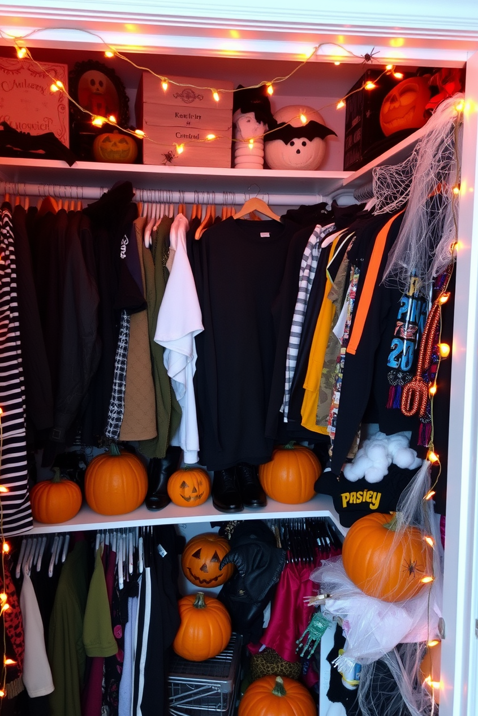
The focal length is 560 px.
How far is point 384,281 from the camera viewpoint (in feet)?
4.99

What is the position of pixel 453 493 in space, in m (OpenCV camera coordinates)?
(0.46, 0.29, 1.21)

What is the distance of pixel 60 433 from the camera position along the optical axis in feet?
6.04

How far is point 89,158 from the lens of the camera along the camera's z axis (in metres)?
2.13

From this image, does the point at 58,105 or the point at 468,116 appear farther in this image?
the point at 58,105

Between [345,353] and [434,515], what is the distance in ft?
1.66

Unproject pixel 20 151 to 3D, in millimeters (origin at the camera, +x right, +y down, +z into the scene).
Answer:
(-755, -715, 1932)

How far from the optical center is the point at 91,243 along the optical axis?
6.19 feet

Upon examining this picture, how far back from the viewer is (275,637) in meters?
2.18

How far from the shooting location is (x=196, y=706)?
2.11 meters

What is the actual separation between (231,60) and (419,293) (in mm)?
1223

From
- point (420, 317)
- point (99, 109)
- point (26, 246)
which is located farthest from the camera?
point (99, 109)

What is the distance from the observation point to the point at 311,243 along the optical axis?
6.39 ft

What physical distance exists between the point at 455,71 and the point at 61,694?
7.89 feet

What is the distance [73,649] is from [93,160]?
5.87 feet

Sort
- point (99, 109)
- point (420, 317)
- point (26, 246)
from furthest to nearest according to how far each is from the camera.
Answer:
1. point (99, 109)
2. point (26, 246)
3. point (420, 317)

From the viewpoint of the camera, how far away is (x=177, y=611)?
2.09 meters

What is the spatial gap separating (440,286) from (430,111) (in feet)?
2.30

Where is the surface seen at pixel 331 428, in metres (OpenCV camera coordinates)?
(0.28, 0.21, 1.70)

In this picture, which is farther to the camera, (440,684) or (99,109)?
(99,109)

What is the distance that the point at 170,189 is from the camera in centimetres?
230

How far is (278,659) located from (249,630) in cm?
16
